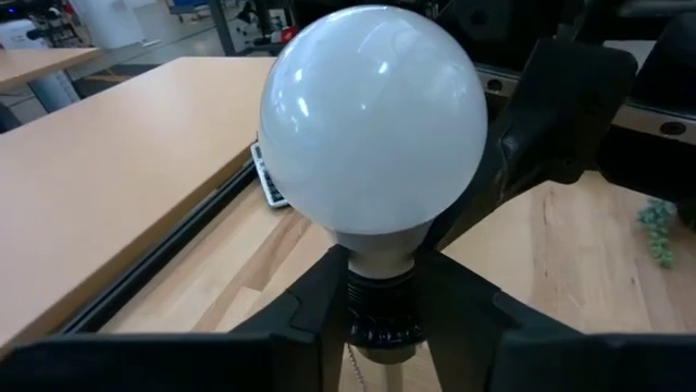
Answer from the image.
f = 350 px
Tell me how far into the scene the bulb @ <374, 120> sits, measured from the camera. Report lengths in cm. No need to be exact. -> Depth: 7 centimetres.
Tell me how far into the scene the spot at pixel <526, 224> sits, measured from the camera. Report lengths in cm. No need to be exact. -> Depth: 44 centimetres.
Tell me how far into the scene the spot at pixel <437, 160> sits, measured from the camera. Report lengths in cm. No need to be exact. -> Depth: 8 centimetres.
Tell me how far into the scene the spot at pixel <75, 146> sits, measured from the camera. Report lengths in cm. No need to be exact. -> Depth: 80 centimetres.
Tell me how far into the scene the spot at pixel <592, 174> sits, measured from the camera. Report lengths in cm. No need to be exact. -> Depth: 50 centimetres.
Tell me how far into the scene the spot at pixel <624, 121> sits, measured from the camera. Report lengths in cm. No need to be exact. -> Depth: 12 centimetres.
